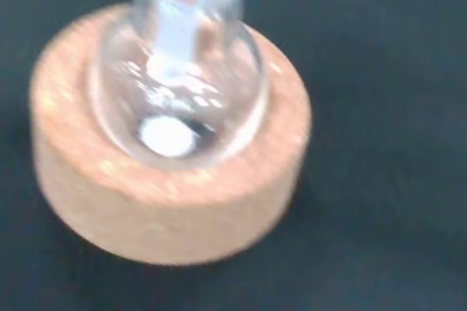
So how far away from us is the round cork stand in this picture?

approx. 21.7 centimetres

